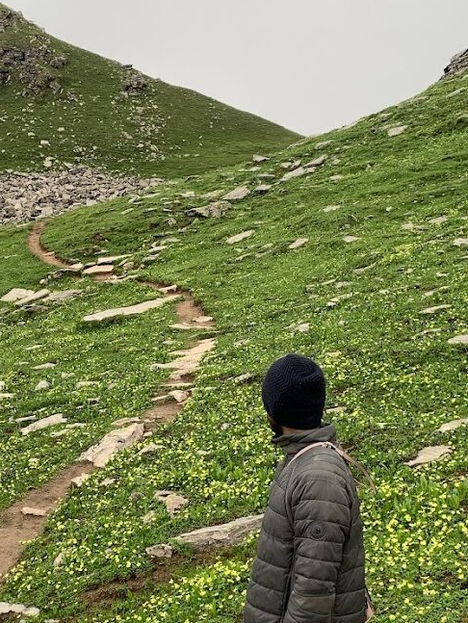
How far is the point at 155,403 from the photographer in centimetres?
2375

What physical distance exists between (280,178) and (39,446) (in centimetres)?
4514

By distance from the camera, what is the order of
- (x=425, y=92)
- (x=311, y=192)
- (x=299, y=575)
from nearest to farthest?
(x=299, y=575) < (x=311, y=192) < (x=425, y=92)

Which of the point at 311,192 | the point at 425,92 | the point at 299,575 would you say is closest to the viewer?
the point at 299,575

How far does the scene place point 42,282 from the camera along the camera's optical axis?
160 feet

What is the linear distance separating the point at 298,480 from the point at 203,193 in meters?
60.7

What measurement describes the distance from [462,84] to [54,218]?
44352mm

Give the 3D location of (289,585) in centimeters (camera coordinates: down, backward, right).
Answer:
(266, -656, 53)

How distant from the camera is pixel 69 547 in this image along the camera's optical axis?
15.2 meters

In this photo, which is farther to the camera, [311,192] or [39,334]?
[311,192]

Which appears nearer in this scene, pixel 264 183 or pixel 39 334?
pixel 39 334

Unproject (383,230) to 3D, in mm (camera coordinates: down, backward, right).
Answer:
(-4593, -40843, 8543)

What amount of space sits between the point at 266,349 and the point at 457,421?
10318mm

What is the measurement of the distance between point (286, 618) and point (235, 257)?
1543 inches

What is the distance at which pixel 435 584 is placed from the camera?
11.0m

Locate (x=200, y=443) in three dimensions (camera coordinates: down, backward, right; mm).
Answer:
(3732, -19247, -956)

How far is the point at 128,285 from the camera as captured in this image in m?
43.8

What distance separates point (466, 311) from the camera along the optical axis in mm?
23980

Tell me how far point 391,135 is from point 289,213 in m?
17.0

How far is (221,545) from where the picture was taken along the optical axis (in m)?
14.2

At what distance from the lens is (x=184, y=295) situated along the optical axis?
131ft

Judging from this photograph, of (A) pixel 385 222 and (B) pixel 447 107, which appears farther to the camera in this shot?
(B) pixel 447 107

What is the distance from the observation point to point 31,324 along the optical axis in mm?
39631
